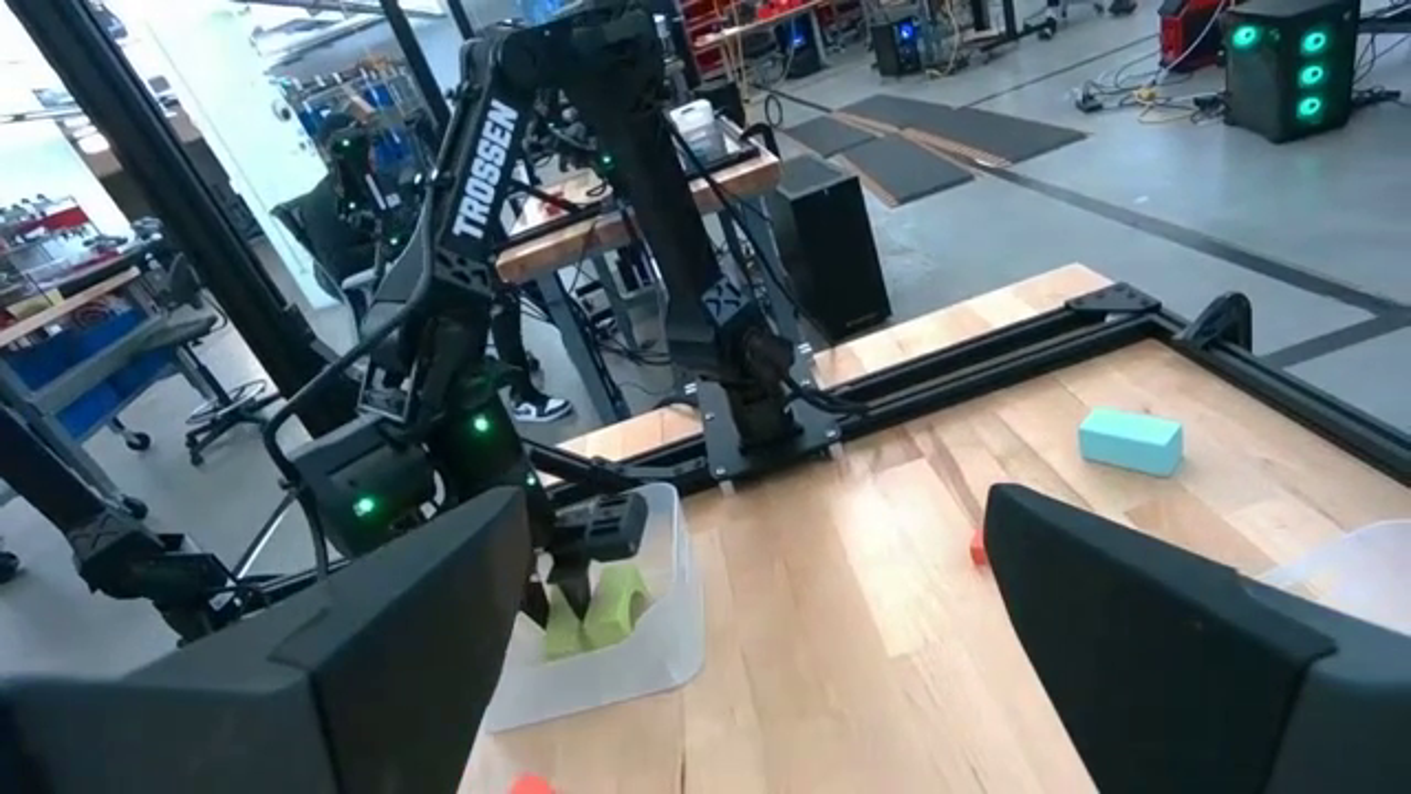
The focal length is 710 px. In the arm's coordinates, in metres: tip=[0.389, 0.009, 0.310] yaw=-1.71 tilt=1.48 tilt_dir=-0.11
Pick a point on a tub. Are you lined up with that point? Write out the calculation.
Tub: pixel (662, 629)
Where the gripper would land, going straight down: below the image
Error right in the image ≈ -0.130 m
Error up in the image ≈ 0.258 m
Image right, in the arm's axes = (cos(yaw), sin(yaw)) = (cos(-1.71), sin(-1.71)) = (-0.139, -0.990)
Image up, in the arm's axes = (-sin(yaw), cos(yaw)) = (0.990, -0.139)
Move = error right · image right + error up · image up = -0.130 · (-0.139, -0.990) + 0.258 · (0.990, -0.139) = (0.273, 0.093) m
New position = tip + move = (0.389, 0.009) + (0.273, 0.093) = (0.662, 0.102) m
Length of the move = √(0.273² + 0.093²) = 0.288 m
Lined up (within 0.02 m)? 0.288 ≥ 0.02, so no
